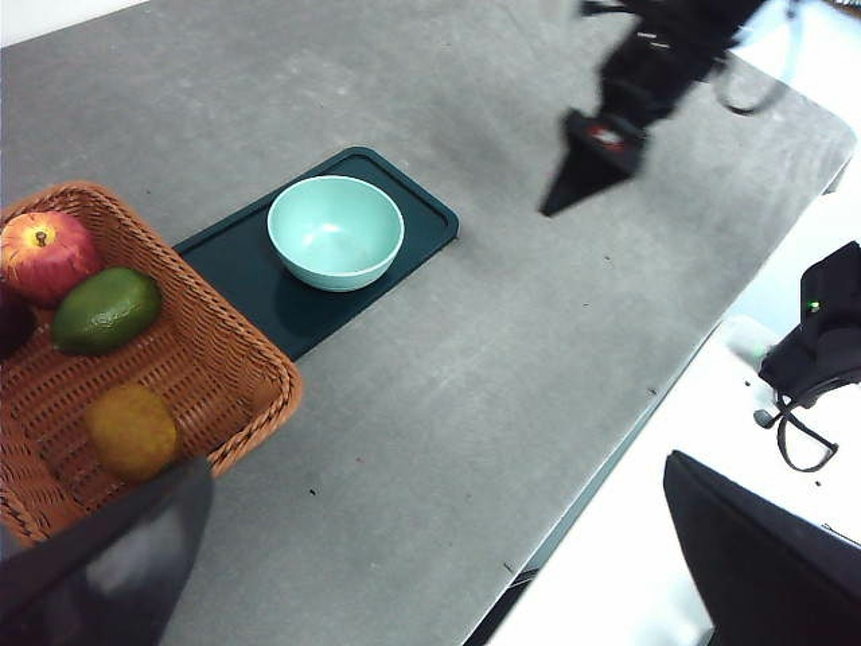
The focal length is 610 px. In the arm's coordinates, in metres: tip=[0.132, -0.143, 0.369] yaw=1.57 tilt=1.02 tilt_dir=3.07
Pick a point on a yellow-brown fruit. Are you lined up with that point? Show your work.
Yellow-brown fruit: pixel (132, 431)
Where the gripper would land if it went straight down: below the image
Error right in the image: about -0.181 m
Error up in the image: about 0.145 m
Image right, in the arm's axes = (cos(yaw), sin(yaw)) = (cos(1.57), sin(1.57)) = (0.001, 1.000)
Image up, in the arm's axes = (-sin(yaw), cos(yaw)) = (-1.000, 0.001)
Move = error right * image right + error up * image up = -0.181 * (0.001, 1.000) + 0.145 * (-1.000, 0.001) = (-0.145, -0.181) m
Target = tip + move = (0.132, -0.143) + (-0.145, -0.181) = (-0.013, -0.324) m
Distance to move = sqrt((-0.145)^2 + (-0.181)^2) = 0.232 m
Lined up (within 0.02 m)? 0.232 >= 0.02, so no
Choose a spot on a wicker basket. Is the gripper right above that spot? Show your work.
Wicker basket: pixel (229, 364)
Where the gripper would land if it went straight down: below the image
Error right in the image: about -0.135 m
Error up in the image: about 0.218 m
Image right, in the arm's axes = (cos(yaw), sin(yaw)) = (cos(1.57), sin(1.57)) = (0.001, 1.000)
Image up, in the arm's axes = (-sin(yaw), cos(yaw)) = (-1.000, 0.001)
Move = error right * image right + error up * image up = -0.135 * (0.001, 1.000) + 0.218 * (-1.000, 0.001) = (-0.218, -0.135) m
Target = tip + move = (0.132, -0.143) + (-0.218, -0.135) = (-0.086, -0.278) m
Distance to move = sqrt((-0.218)^2 + (-0.135)^2) = 0.256 m
Lined up (within 0.02 m)? 0.256 >= 0.02, so no
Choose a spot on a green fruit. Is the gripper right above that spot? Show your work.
Green fruit: pixel (105, 310)
Where the gripper would land if it went straight down: below the image
Error right in the image: about -0.224 m
Error up in the image: about 0.239 m
Image right, in the arm's axes = (cos(yaw), sin(yaw)) = (cos(1.57), sin(1.57)) = (0.001, 1.000)
Image up, in the arm's axes = (-sin(yaw), cos(yaw)) = (-1.000, 0.001)
Move = error right * image right + error up * image up = -0.224 * (0.001, 1.000) + 0.239 * (-1.000, 0.001) = (-0.239, -0.224) m
Target = tip + move = (0.132, -0.143) + (-0.239, -0.224) = (-0.107, -0.367) m
Distance to move = sqrt((-0.239)^2 + (-0.224)^2) = 0.328 m
Lined up (within 0.02 m)? 0.328 >= 0.02, so no
